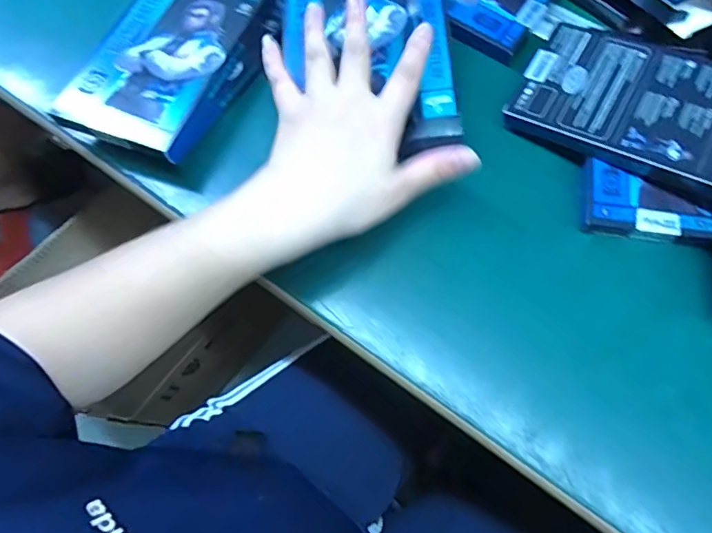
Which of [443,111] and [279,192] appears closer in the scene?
[279,192]

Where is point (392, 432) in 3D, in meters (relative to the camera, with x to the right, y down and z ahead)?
(0.044, 0.187, 0.602)

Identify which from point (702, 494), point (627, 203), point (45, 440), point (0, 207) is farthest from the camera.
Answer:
point (0, 207)

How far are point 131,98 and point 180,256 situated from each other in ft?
0.46

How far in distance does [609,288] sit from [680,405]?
3.25 inches

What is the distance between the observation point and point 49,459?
10.04 inches

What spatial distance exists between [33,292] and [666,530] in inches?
15.68

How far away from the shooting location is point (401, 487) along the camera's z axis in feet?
1.90

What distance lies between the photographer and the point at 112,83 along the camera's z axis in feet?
1.25

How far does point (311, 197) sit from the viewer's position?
31.5 centimetres

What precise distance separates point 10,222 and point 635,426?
1.16 meters

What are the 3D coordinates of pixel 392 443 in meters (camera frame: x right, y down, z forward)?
(0.044, 0.198, 0.599)

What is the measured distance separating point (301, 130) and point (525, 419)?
8.95 inches

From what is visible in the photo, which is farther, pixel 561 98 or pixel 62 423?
pixel 561 98

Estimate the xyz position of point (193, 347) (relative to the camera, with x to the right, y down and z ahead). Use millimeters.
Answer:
(-253, 125, 861)

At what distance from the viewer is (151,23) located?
1.314ft

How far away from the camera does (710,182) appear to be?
306mm

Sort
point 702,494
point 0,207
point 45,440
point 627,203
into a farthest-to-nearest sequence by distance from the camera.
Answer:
point 0,207 → point 627,203 → point 702,494 → point 45,440

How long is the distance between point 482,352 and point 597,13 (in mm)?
342

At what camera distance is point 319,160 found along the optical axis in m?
0.31

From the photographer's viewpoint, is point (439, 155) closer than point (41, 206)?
Yes

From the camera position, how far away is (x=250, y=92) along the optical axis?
417mm

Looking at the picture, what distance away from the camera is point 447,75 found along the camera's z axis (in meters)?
0.38
